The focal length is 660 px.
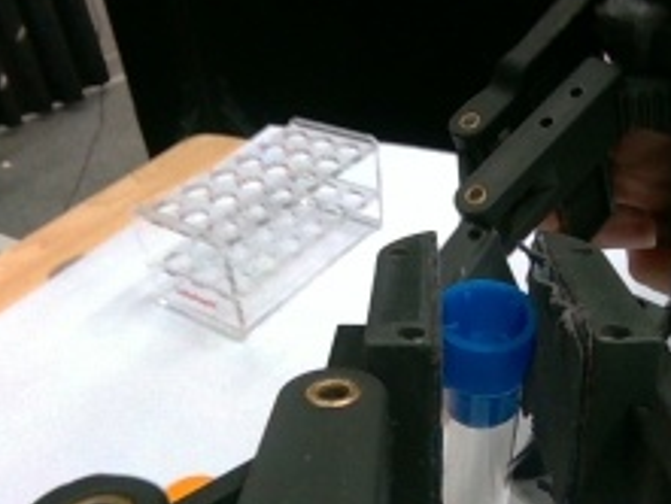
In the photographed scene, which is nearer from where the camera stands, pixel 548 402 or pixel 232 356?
pixel 548 402

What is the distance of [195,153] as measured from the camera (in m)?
0.704

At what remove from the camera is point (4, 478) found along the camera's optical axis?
0.350 metres

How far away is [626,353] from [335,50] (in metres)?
1.217

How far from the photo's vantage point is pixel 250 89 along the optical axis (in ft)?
4.834

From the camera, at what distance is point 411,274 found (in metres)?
0.088

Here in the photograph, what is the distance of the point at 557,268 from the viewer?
0.086 meters

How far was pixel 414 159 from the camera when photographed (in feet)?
1.980

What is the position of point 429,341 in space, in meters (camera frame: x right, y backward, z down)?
(0.011, -0.072, 0.010)

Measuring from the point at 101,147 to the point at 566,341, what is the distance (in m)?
2.327

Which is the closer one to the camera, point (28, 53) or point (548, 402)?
point (548, 402)

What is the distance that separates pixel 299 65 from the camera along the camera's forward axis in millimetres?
1310

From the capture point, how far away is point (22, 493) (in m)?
0.340

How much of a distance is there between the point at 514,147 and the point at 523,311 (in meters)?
0.068

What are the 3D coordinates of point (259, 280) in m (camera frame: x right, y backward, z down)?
(-0.048, -0.442, 0.019)

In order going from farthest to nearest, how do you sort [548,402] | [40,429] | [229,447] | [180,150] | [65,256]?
[180,150], [65,256], [40,429], [229,447], [548,402]

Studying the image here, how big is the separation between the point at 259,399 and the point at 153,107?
134.8 centimetres

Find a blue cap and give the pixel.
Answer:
(487,338)
